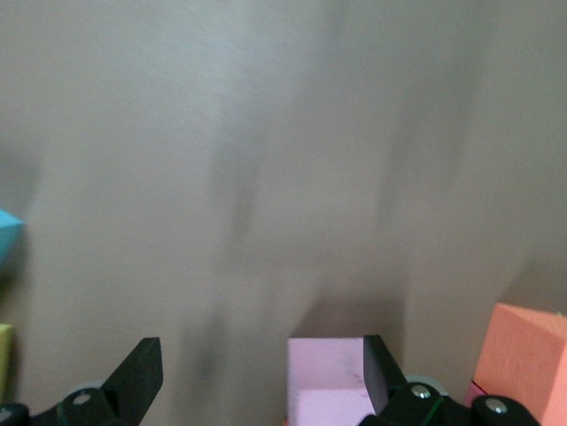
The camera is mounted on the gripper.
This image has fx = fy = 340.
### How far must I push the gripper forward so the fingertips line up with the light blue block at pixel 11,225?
5.6 cm

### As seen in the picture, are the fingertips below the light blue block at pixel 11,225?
Yes

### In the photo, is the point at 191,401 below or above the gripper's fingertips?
Below

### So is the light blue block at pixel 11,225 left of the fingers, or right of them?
Left

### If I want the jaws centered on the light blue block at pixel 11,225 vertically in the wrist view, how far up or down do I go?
4.7 cm up

